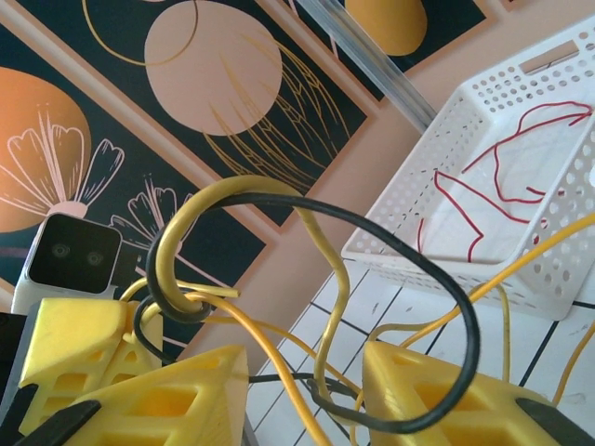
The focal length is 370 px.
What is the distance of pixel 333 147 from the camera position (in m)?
0.758

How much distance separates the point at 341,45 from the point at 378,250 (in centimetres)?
48.9

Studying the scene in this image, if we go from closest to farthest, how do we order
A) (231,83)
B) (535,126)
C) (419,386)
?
(419,386), (535,126), (231,83)

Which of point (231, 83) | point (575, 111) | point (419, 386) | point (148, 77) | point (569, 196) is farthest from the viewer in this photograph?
point (231, 83)

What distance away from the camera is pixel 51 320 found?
13.8cm

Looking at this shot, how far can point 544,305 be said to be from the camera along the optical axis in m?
0.273

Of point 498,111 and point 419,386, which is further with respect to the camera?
point 498,111

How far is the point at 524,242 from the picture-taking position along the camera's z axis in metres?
0.253

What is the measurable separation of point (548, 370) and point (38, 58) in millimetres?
774

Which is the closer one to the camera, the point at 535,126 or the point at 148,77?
the point at 535,126

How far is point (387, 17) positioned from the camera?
0.682 metres

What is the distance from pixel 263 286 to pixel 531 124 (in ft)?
1.646

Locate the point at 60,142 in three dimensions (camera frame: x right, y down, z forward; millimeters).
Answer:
(-385, -137, 593)

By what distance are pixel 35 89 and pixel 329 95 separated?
518 mm

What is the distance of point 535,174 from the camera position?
1.347ft

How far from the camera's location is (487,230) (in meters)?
0.412

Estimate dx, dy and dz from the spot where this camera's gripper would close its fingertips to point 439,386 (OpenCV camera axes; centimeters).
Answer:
(2.5, -0.4, -2.3)

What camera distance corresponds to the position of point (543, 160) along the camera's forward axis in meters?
0.416

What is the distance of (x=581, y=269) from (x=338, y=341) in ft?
0.986

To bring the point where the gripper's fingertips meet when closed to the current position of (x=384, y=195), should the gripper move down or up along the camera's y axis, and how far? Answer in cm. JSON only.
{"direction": "up", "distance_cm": 7.7}

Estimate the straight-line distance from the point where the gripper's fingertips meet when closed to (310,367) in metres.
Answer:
0.450

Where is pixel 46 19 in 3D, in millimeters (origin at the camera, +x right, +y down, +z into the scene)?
(-404, -334, 588)

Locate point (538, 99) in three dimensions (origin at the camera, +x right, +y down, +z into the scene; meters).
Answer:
(0.323, -0.170, 0.486)

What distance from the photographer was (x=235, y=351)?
0.084 metres

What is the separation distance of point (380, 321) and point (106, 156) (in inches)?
20.18

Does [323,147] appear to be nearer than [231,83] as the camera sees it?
No

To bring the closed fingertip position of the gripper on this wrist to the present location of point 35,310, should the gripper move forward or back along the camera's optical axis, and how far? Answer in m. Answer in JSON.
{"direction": "forward", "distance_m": 0.055}
